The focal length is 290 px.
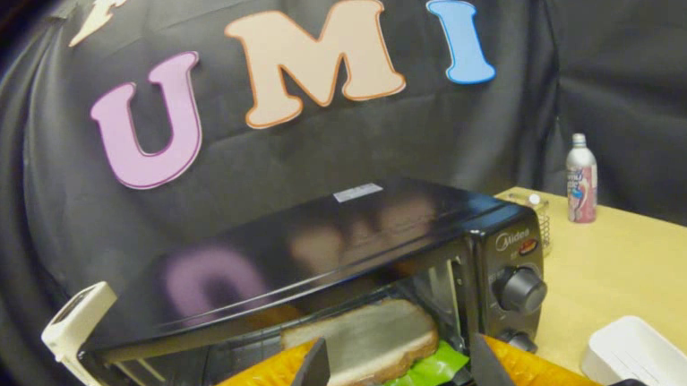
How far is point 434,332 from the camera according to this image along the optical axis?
175mm

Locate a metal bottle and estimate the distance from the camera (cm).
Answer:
[581, 179], 40.7 cm

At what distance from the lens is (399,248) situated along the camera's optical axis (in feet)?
0.483

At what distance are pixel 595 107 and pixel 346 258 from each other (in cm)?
99.0

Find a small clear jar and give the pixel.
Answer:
(542, 211)

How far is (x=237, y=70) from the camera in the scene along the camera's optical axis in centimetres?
55.9

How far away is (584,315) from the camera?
8.75 inches

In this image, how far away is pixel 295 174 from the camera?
0.624 meters

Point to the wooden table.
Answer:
(629, 269)

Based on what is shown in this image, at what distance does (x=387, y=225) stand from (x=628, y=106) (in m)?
0.933

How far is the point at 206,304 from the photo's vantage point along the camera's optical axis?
138mm

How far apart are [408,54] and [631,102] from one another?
2.258 ft

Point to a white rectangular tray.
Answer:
[645,358]

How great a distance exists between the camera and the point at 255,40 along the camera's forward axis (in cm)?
55.2

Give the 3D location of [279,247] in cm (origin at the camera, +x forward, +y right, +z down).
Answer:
(20.0, -4.6, 4.2)

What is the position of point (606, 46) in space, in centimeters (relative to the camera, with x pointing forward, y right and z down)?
(51.0, 75.1, -58.2)

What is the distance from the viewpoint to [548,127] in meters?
0.739

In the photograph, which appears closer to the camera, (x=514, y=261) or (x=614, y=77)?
(x=514, y=261)

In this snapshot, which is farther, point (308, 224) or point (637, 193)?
point (637, 193)

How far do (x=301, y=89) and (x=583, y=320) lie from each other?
2.197 feet

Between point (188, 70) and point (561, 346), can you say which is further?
point (188, 70)

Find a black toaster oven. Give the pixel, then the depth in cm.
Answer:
(324, 251), 17.2 cm
